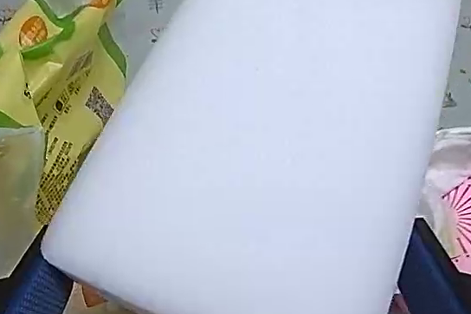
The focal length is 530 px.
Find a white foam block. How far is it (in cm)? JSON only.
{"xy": [244, 200], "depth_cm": 9.8}
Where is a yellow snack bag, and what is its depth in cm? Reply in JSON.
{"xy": [37, 94], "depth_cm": 22.4}
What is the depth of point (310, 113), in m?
0.108
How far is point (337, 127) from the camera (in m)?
0.105
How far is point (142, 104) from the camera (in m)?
0.113
